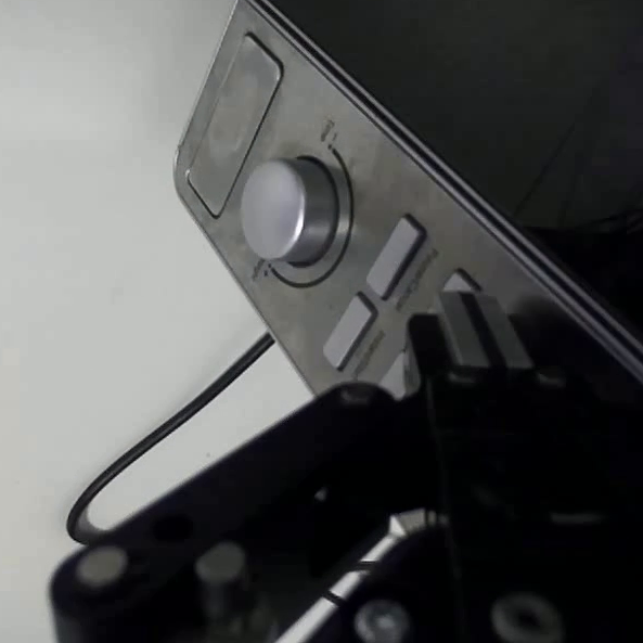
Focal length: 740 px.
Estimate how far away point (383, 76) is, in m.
0.20
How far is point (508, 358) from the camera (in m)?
0.13
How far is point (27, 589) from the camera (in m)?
0.46
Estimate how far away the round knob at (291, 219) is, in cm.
20.7
